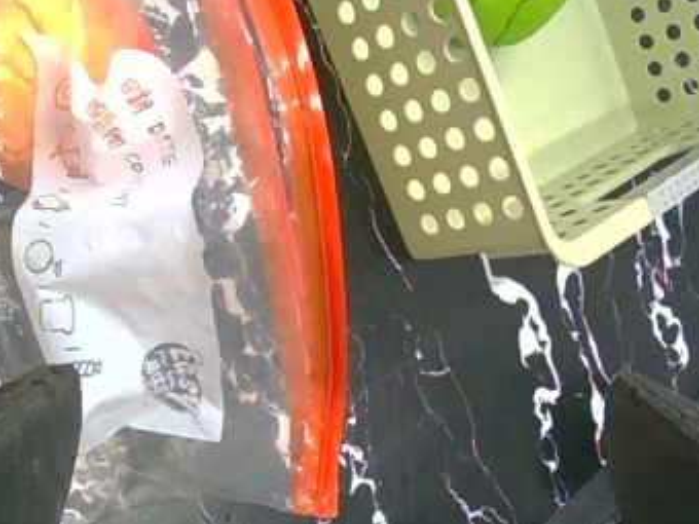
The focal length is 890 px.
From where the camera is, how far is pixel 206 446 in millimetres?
267

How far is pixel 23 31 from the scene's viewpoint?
232 mm

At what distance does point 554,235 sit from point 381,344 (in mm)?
91

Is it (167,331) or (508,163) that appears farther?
(508,163)

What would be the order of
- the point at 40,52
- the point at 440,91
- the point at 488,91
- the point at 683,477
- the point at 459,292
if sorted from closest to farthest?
the point at 683,477
the point at 40,52
the point at 488,91
the point at 440,91
the point at 459,292

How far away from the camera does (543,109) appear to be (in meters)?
0.443

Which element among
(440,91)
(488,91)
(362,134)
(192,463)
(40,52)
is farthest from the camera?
(362,134)

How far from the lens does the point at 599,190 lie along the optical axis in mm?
388

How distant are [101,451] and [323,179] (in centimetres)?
11.6

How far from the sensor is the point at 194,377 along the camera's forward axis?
0.257 metres

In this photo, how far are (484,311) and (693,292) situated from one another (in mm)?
173

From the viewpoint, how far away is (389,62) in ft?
1.109

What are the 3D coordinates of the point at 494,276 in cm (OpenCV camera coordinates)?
(6.7, 0.7, 41.2)

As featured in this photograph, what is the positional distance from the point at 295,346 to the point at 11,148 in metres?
0.094

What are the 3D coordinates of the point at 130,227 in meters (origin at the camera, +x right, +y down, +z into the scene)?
(-0.058, -0.009, 0.235)

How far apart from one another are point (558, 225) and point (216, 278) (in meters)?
0.159

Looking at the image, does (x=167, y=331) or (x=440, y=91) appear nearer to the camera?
(x=167, y=331)

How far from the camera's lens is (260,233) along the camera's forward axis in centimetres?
24.3

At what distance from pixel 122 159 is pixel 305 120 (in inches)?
2.00

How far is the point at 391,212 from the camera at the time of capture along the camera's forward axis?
1.226 ft

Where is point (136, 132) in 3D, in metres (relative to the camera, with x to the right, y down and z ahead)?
(-0.056, -0.034, 0.233)

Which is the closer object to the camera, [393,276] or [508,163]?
[508,163]

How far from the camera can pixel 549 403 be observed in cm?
42.3
